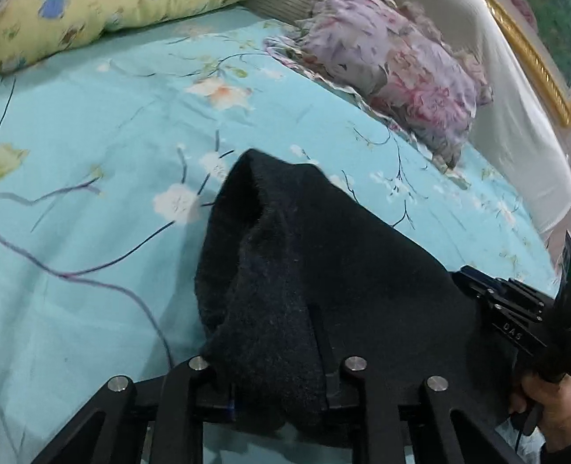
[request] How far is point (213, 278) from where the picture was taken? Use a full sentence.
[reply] Point (213, 278) has a depth from the camera of 11.1 cm.
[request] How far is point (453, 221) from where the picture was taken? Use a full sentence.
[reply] Point (453, 221) has a depth from the camera of 33.7 cm.
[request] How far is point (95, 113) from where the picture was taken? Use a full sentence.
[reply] Point (95, 113) has a depth from the camera of 13.4 cm.
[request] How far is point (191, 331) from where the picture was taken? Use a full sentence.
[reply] Point (191, 331) has a depth from the camera of 9.9 cm.
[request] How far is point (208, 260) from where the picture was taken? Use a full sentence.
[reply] Point (208, 260) has a depth from the camera of 11.5 cm.
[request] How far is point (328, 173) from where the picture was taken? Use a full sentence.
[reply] Point (328, 173) has a depth from the camera of 22.4 cm.
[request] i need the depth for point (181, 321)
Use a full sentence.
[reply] The photo places point (181, 321) at a depth of 10.0 cm.
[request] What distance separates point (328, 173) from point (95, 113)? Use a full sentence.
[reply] A string stretched from point (328, 173) to point (95, 113) would measure 18.5 cm.
